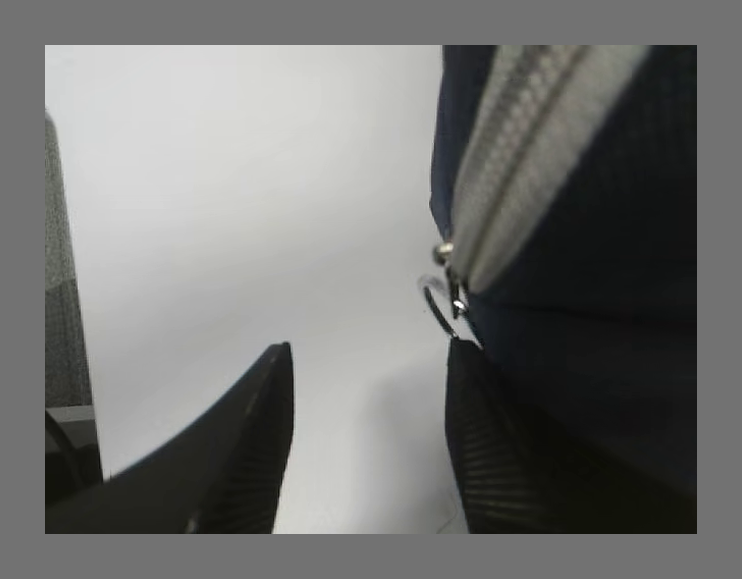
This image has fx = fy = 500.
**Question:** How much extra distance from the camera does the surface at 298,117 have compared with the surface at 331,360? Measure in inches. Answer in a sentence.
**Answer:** Depth-wise, the surface at 298,117 exceeds the surface at 331,360 by 2.3 inches.

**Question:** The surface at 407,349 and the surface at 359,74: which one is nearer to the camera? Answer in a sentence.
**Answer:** Between the surface at 407,349 and the surface at 359,74, the one more in the foreground is the surface at 407,349.

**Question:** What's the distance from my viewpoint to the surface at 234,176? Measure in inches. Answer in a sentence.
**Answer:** The surface at 234,176 has a depth from the camera of 9.7 inches.

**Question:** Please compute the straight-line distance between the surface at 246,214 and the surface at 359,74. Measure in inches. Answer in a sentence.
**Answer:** The direct distance between the surface at 246,214 and the surface at 359,74 works out to 3.9 inches.

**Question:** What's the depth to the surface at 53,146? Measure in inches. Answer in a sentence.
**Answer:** Measured from the camera, the surface at 53,146 is 10.5 inches away.

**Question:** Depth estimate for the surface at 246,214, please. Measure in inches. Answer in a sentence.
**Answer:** From the look of it, the surface at 246,214 is 9.2 inches from the camera.

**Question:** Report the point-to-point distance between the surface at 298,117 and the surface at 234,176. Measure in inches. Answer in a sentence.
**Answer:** The surface at 234,176 lies at a distance from the surface at 298,117 of about 1.8 inches.

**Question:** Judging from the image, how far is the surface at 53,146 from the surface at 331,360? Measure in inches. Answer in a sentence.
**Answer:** The surface at 53,146 and the surface at 331,360 are 7.7 inches apart.

